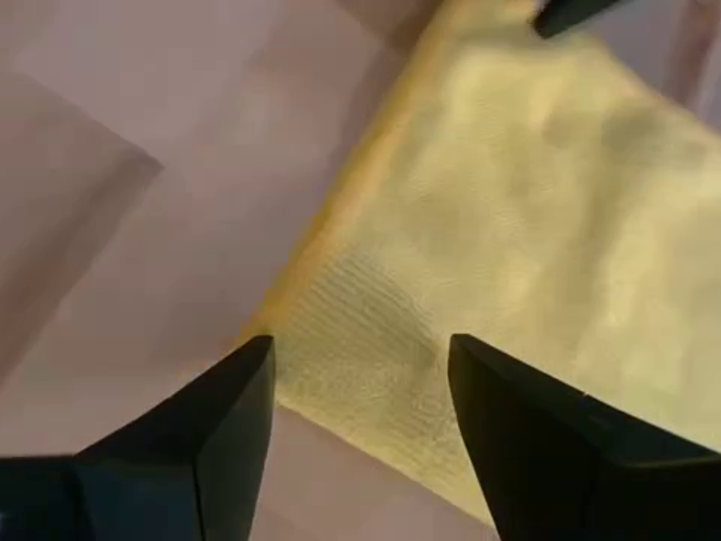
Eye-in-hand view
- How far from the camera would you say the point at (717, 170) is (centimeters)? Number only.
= 17.0
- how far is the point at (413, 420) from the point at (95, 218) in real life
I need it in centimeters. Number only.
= 8.7
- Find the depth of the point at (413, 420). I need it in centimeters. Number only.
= 11.9
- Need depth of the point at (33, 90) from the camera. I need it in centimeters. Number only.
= 9.8
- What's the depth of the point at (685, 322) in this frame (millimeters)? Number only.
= 161
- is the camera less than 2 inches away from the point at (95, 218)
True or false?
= False.
